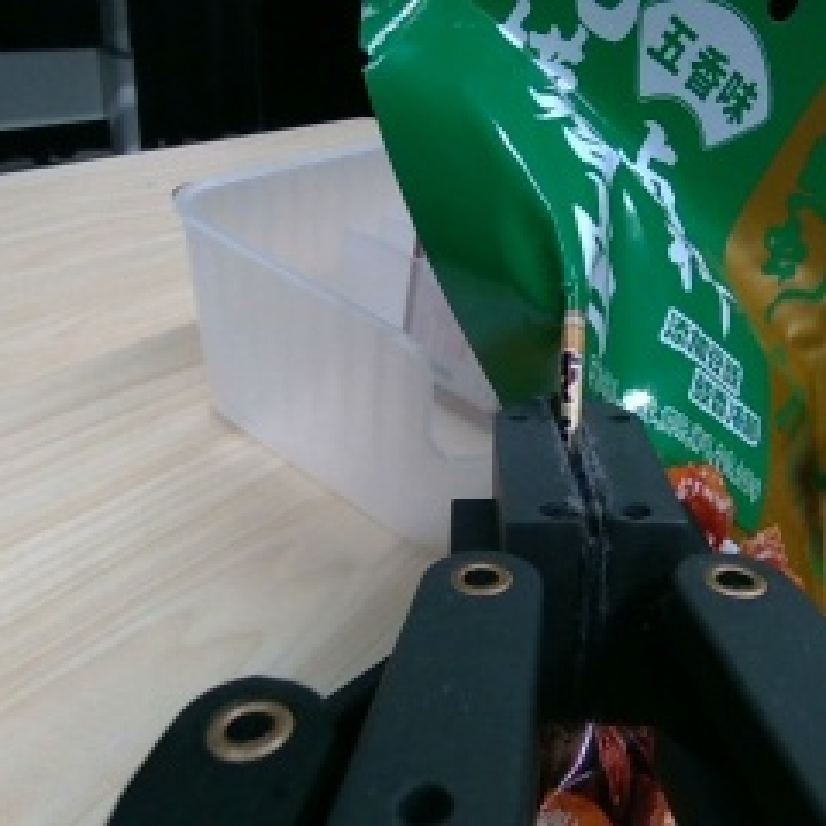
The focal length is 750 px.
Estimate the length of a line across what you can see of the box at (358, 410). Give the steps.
True size ≈ 15.4 cm
Endpoints: (253, 175), (418, 542)
Size in pixels = sqrt((418 - 253)^2 + (542 - 175)^2) = 402 px
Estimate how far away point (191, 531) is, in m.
0.257
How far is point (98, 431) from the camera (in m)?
0.287
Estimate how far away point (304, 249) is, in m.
0.323
